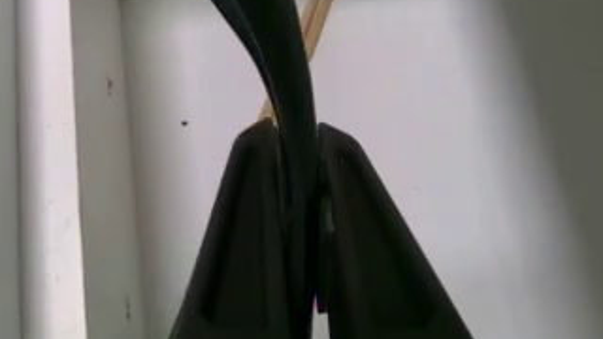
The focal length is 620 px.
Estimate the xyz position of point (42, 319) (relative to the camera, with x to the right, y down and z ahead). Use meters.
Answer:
(-0.072, 0.041, 0.163)

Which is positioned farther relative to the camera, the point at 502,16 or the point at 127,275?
the point at 502,16

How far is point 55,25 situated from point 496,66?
25.1 cm

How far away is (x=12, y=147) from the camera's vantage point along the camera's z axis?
0.171 metres

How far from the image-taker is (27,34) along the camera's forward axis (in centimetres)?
19.1

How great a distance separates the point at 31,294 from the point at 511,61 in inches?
11.53

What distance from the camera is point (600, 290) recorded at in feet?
1.050

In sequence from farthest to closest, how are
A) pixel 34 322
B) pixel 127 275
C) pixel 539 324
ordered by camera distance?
pixel 539 324
pixel 127 275
pixel 34 322

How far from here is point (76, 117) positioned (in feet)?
0.616

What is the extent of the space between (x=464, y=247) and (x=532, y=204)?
4.5cm

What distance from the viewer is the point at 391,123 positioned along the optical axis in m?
0.340

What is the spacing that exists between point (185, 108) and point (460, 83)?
156 millimetres

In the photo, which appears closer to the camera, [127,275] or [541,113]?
[127,275]

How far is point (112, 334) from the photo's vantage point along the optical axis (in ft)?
0.663

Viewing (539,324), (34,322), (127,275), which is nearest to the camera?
(34,322)

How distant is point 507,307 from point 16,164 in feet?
0.798

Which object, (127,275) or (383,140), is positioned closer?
(127,275)

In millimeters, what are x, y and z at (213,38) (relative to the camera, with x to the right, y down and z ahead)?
(-52, -76, 353)

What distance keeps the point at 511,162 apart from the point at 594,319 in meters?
0.088

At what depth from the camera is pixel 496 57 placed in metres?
0.360

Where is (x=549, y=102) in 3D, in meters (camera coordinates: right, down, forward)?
(0.137, -0.037, 0.352)

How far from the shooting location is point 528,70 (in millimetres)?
358

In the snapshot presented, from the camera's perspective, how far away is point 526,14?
0.370 meters
